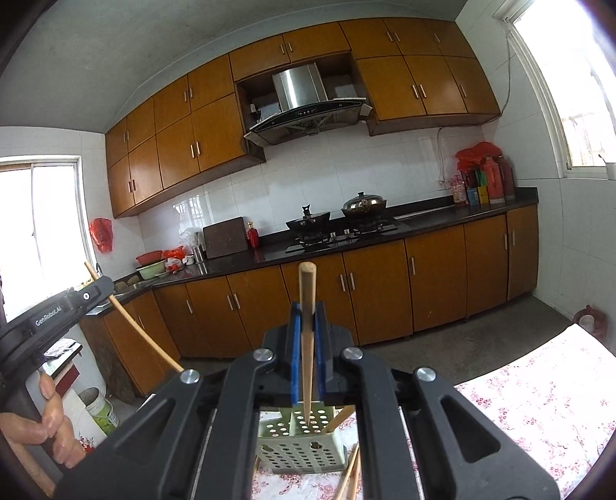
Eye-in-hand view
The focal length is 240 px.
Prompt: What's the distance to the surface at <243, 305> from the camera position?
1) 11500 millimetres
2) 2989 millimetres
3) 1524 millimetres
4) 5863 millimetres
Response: 3) 1524 millimetres

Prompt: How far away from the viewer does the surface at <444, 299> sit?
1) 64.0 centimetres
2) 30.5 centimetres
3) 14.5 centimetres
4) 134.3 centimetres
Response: 4) 134.3 centimetres

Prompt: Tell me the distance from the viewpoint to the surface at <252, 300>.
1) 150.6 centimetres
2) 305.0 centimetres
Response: 1) 150.6 centimetres

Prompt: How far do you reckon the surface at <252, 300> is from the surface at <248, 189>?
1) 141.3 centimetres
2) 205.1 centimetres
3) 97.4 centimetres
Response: 3) 97.4 centimetres

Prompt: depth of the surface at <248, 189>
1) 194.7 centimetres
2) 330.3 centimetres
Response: 1) 194.7 centimetres

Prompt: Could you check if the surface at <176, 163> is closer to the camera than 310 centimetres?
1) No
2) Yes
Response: 2) Yes

